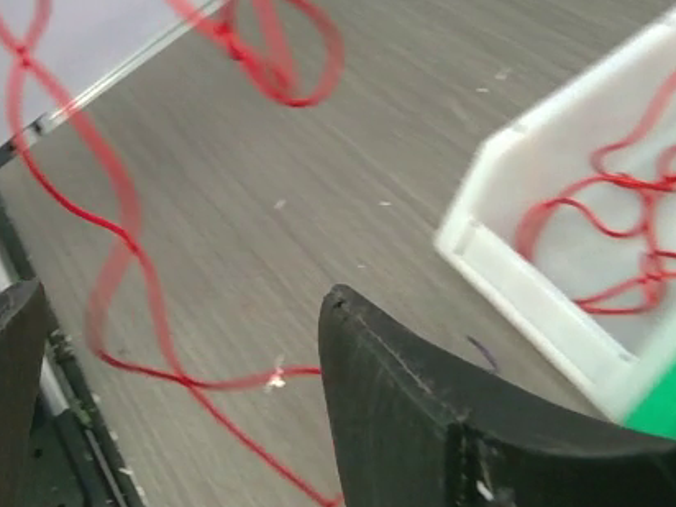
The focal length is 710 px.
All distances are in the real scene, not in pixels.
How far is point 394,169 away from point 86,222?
9.02 inches

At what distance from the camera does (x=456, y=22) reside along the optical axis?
0.52m

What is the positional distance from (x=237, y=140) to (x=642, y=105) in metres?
0.26

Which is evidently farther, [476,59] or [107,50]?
[107,50]

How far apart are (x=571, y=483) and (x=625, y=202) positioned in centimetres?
38.1

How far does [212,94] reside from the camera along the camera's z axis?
54.7cm

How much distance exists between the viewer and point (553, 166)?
388 mm

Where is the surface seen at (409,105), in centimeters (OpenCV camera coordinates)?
(4.6, -9.9, 49.1)

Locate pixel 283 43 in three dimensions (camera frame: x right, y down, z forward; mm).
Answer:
(-44, -166, 558)

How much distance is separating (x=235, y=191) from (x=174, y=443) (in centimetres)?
17.7

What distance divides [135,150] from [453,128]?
0.784 feet

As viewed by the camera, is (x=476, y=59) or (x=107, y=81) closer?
(x=476, y=59)

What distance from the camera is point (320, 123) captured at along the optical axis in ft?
1.65

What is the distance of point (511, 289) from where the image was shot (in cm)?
36.4

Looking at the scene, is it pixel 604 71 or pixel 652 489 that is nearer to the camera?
pixel 652 489

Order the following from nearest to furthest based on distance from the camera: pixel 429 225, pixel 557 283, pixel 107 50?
pixel 557 283
pixel 429 225
pixel 107 50

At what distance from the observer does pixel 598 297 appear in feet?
1.26

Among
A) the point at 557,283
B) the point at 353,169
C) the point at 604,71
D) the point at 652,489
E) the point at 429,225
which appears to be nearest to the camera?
the point at 652,489

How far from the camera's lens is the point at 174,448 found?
15.70 inches

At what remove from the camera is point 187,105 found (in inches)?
21.56

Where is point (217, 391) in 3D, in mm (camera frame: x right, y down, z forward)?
(-70, 80, 412)

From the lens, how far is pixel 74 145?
1.840ft

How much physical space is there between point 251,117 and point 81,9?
23.5cm
